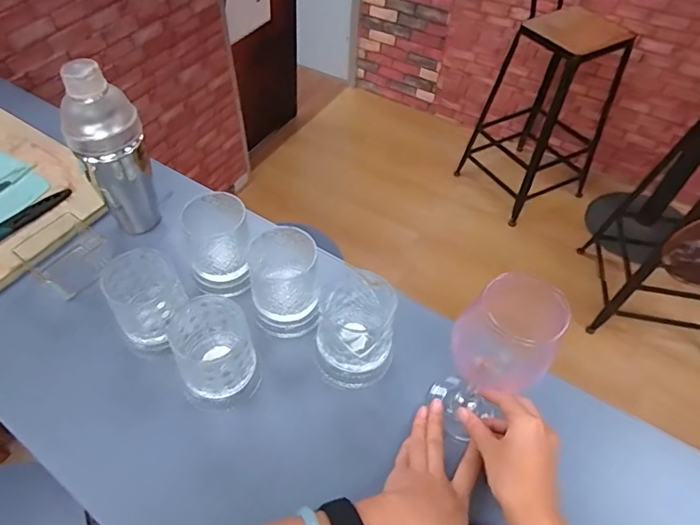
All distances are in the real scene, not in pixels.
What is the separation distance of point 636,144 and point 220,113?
5.658ft

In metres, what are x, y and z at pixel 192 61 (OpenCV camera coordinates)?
(-0.547, -0.699, 1.622)

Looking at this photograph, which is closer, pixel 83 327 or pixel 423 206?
pixel 83 327

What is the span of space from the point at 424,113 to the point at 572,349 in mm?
1269

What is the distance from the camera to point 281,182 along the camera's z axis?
2.144 m

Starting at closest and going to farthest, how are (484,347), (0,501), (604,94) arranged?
(484,347), (0,501), (604,94)

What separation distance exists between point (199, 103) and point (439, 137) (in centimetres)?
115.1

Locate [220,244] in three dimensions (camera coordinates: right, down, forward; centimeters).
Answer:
(-15.4, -2.1, 55.8)

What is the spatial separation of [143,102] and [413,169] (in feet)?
3.969

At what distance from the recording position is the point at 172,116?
5.180ft

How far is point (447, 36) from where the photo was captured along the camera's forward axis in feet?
7.540

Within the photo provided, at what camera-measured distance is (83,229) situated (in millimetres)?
624

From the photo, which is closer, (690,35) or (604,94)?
(690,35)

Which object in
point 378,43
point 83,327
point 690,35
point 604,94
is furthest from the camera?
point 378,43

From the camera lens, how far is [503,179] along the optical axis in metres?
2.252

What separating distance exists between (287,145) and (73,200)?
5.473ft

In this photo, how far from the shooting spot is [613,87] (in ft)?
6.340

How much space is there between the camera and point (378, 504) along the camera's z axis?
1.203 ft

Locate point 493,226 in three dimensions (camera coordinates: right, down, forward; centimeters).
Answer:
(60.6, -15.6, 214.2)

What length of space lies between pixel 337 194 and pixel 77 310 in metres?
1.610

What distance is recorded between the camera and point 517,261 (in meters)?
2.038

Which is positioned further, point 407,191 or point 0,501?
point 407,191

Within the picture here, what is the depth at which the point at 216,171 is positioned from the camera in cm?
201.0
